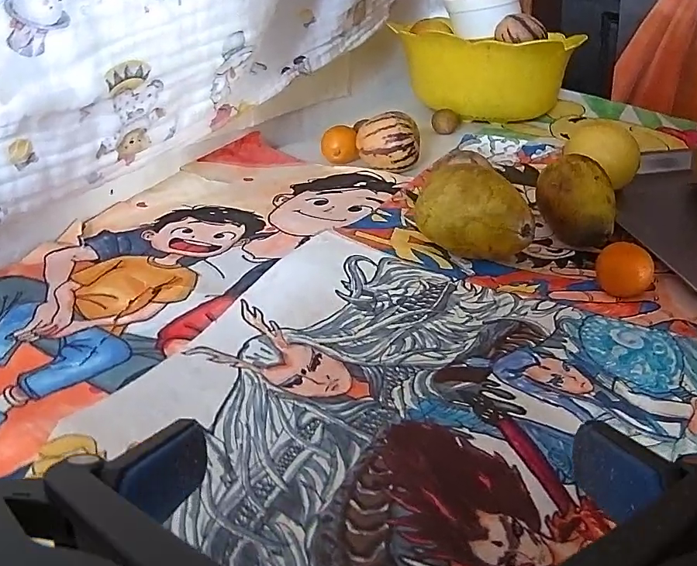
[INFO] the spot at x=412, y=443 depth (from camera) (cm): 19.7
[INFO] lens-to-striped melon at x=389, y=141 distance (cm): 43.7
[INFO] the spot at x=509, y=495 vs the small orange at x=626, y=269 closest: spot at x=509, y=495
